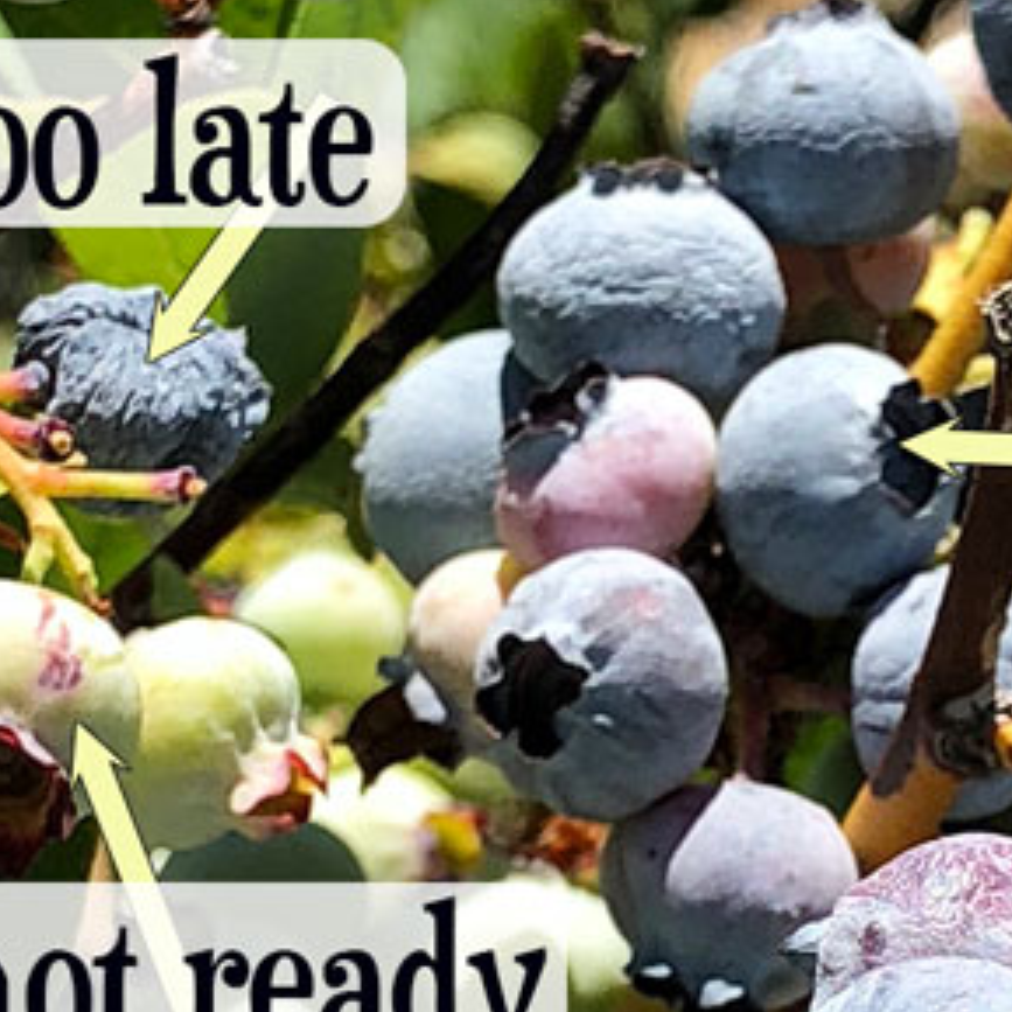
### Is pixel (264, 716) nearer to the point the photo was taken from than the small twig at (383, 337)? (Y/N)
Y

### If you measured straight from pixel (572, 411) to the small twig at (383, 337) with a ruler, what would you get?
3.0 cm

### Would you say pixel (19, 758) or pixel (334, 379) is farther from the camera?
Pixel (334, 379)

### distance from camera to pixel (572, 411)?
23.5 cm

